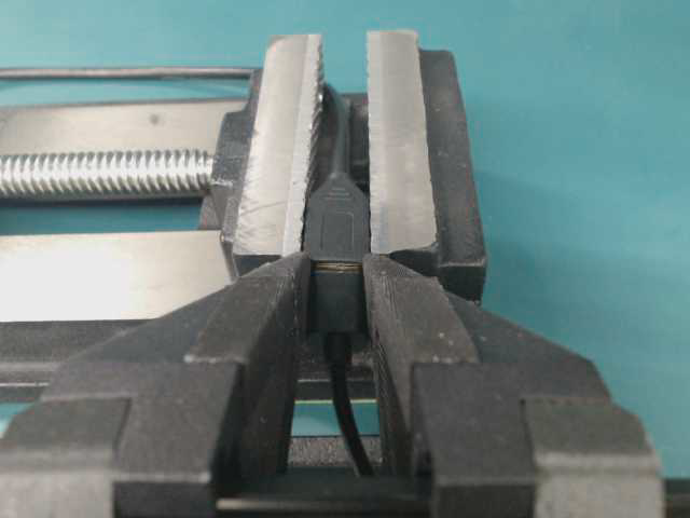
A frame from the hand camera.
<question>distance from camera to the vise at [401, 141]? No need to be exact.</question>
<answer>22 cm</answer>
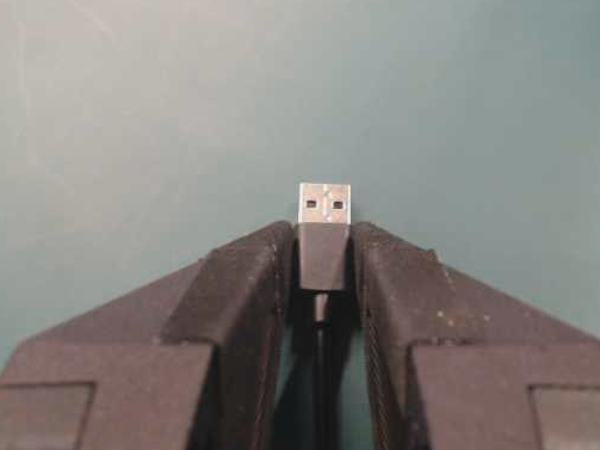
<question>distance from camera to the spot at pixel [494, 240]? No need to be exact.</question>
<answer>15 cm</answer>
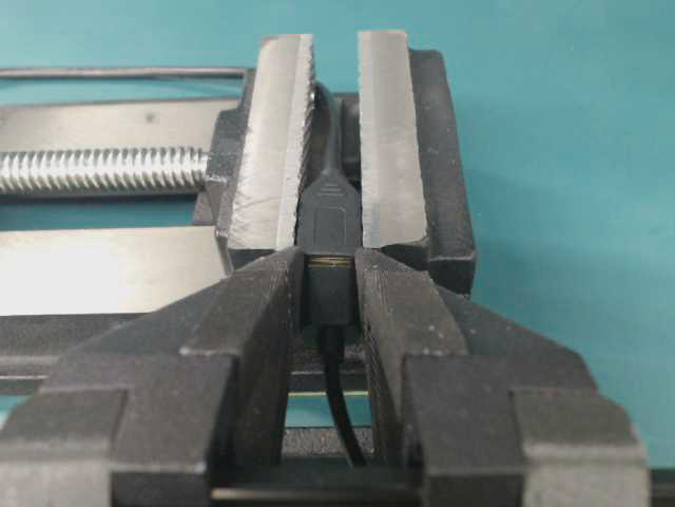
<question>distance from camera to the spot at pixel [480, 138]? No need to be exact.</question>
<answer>32 cm</answer>
